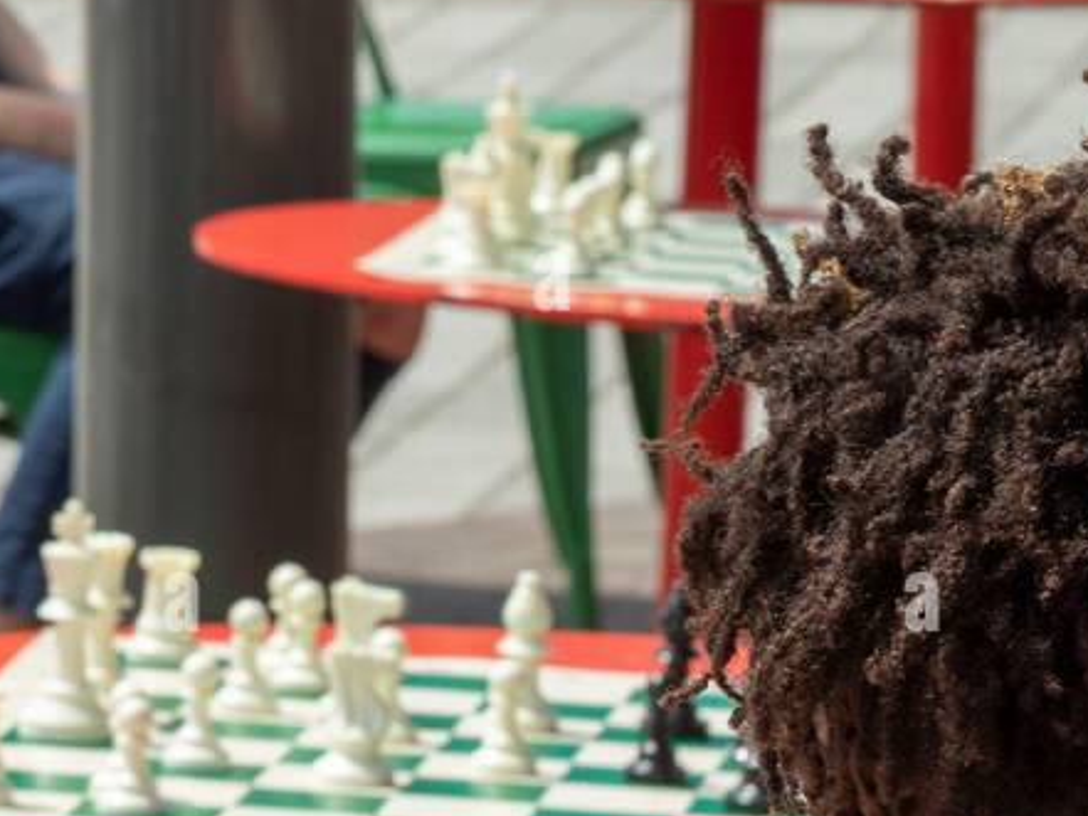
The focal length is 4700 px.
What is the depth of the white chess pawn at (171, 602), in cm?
359.8
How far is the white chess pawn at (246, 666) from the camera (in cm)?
351.4
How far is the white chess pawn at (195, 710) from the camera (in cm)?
341.6
